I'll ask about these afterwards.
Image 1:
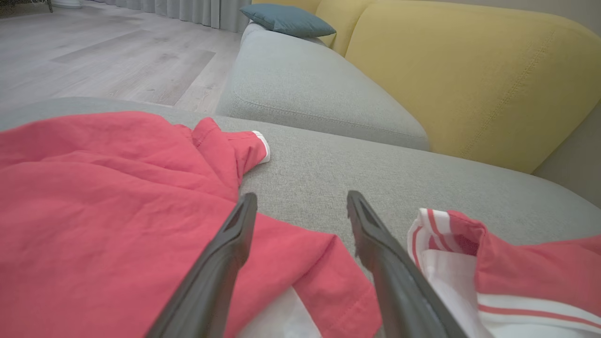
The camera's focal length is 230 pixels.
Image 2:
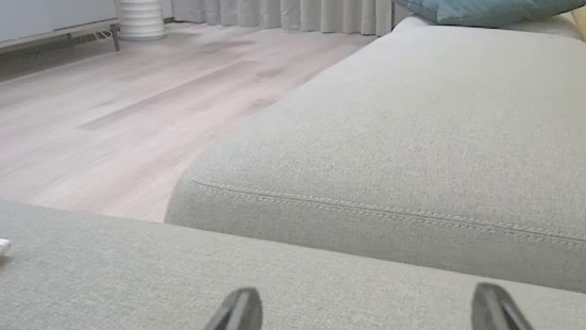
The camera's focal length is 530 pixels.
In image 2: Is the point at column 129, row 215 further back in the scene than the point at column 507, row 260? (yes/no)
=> Yes
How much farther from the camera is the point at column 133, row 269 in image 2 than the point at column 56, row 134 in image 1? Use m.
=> 0.175m
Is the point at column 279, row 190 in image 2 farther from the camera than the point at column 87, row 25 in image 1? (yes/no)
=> No
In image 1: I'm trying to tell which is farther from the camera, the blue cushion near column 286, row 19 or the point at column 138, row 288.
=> The blue cushion near column 286, row 19
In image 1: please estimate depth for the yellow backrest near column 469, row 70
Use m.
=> ~0.575m
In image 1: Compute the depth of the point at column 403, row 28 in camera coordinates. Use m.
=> ~0.879m
